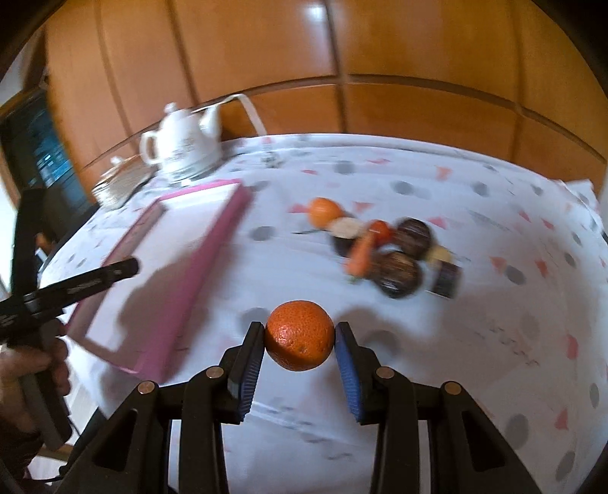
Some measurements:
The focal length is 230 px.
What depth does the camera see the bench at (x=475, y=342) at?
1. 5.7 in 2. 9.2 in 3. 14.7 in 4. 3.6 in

1

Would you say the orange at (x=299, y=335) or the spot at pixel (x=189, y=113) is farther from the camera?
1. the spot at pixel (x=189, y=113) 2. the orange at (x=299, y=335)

1

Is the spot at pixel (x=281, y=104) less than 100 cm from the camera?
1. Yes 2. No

1

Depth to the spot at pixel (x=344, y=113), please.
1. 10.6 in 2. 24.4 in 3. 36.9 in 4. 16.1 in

4

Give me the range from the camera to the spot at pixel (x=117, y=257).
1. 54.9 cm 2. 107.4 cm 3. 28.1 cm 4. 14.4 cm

3

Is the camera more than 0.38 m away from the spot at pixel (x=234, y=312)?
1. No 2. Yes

1

